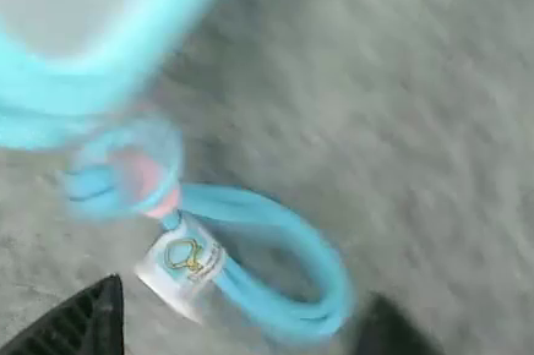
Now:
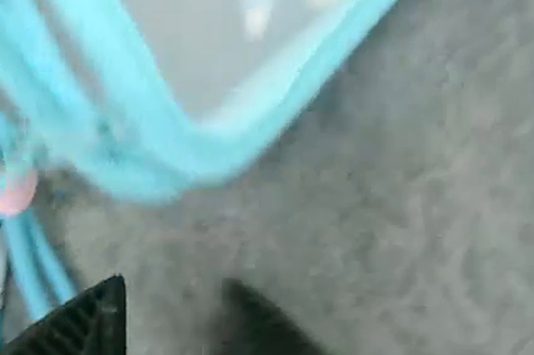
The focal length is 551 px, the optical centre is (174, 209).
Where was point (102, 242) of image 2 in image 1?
[144, 244]
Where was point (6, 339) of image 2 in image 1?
hidden
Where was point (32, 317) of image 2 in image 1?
hidden
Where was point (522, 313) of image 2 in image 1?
out of view
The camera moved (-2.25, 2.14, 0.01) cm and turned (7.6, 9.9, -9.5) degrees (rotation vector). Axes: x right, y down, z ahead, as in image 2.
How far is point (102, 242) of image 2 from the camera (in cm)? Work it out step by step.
In image 1: (144, 244)
Lens distortion: small
Without the rotation = (144, 244) rotated by (-7.6, -9.9, 9.5) degrees = (34, 306)
Shift in x = 34 - 102 = -68 px
Pixels from centre = 34 - 174 = -140 px
Depth = (focal length * move right - pixels from centre * move ahead) / shift = (551 * (-2.25) - (-140) * 0.01) / (-68) = (-1239.75 - (-1.4)) / (-68) = -1238.35 / (-68) = 18.2 cm
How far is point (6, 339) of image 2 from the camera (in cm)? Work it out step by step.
In image 1: hidden, so can't triangulate
Estimated depth ≈ 17.6 cm
